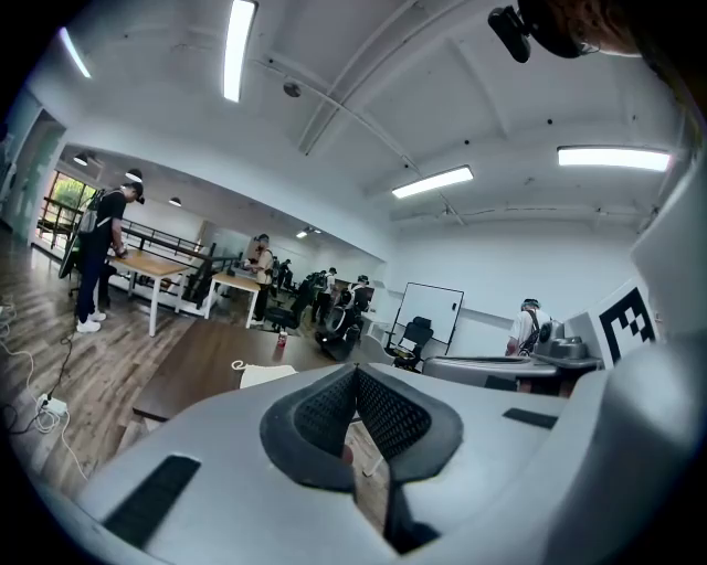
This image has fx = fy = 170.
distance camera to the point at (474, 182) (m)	2.1
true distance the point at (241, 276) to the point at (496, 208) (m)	5.0
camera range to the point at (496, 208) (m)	2.2
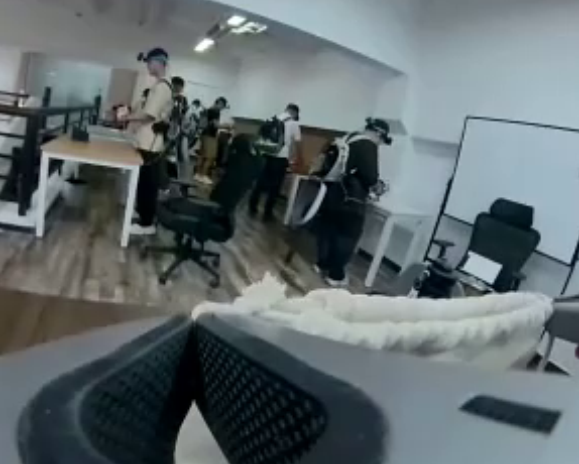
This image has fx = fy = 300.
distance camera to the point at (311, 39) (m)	2.6
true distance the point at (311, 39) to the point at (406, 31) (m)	1.2
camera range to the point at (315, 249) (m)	3.7
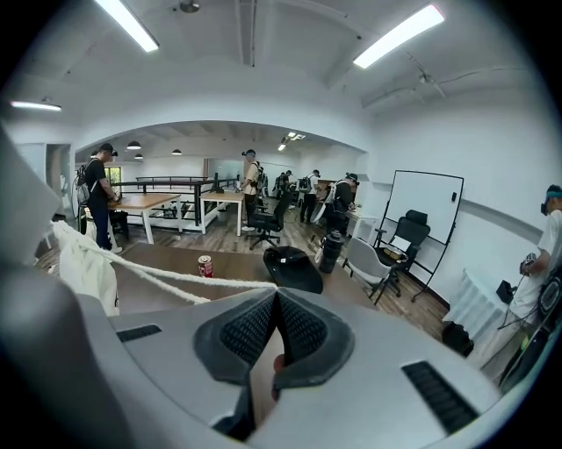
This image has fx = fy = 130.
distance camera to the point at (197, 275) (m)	0.5
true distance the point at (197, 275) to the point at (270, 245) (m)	1.9
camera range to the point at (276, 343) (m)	0.3
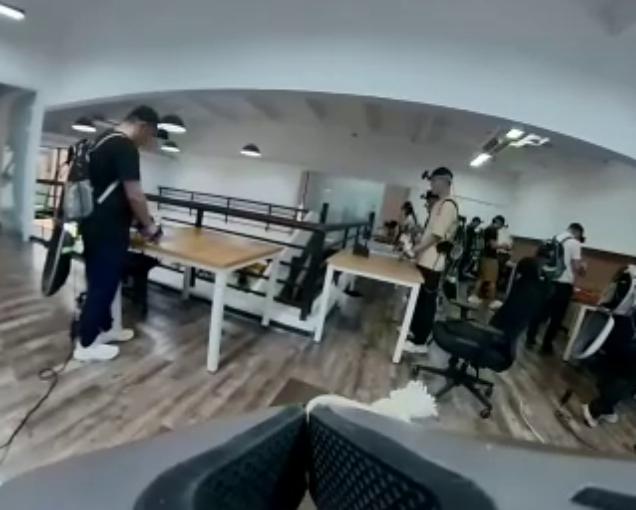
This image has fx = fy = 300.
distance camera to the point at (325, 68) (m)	2.3
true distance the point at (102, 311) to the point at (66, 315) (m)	0.8
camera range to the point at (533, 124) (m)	2.0
